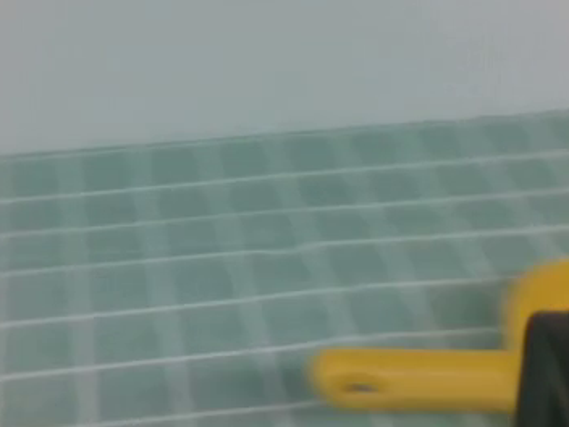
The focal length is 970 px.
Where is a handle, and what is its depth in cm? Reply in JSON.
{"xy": [354, 377], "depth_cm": 48.1}
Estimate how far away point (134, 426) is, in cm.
53.0
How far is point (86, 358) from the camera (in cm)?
57.3
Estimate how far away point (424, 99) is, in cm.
76.8
